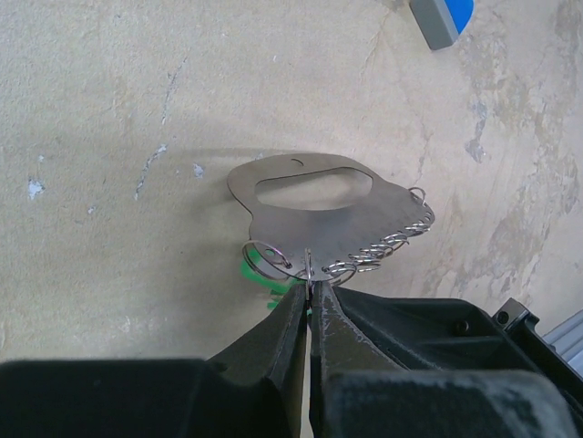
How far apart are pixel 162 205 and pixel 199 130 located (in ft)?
0.141

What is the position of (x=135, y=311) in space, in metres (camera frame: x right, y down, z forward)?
(-0.077, 0.046, 0.202)

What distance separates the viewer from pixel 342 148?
0.266m

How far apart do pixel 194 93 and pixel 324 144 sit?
0.290 ft

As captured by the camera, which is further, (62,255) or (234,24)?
(234,24)

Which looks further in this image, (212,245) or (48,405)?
(212,245)

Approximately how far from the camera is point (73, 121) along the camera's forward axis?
180 mm

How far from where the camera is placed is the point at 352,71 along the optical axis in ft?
0.868

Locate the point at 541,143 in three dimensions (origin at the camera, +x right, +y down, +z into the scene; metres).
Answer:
(0.297, -0.090, 0.435)

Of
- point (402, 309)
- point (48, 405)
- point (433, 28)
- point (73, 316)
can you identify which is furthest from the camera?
point (433, 28)

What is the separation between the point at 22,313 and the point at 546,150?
517 mm

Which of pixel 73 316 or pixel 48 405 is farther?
pixel 73 316

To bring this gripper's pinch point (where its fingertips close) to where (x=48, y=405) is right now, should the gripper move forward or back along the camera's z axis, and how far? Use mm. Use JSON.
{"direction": "back", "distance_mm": 116}

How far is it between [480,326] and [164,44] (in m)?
0.201

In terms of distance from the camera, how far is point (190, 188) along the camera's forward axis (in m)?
0.211

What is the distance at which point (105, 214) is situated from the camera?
0.190 m

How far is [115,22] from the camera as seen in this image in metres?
0.185

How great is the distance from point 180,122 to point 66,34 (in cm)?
5.7

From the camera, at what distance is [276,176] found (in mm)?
234

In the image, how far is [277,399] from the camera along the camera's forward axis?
54mm

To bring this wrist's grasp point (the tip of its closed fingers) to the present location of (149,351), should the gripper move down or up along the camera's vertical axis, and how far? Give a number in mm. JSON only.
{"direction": "down", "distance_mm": 41}

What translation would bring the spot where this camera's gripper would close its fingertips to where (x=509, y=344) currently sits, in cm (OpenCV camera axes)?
(8.6, 2.8, 1.1)

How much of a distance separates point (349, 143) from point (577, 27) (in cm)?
42.3

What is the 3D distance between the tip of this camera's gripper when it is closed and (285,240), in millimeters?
36

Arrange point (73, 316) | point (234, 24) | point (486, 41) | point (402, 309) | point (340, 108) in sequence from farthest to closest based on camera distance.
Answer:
1. point (486, 41)
2. point (340, 108)
3. point (234, 24)
4. point (73, 316)
5. point (402, 309)

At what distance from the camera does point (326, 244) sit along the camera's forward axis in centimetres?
17.8

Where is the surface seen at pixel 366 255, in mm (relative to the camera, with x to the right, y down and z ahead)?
(35, 16, 177)
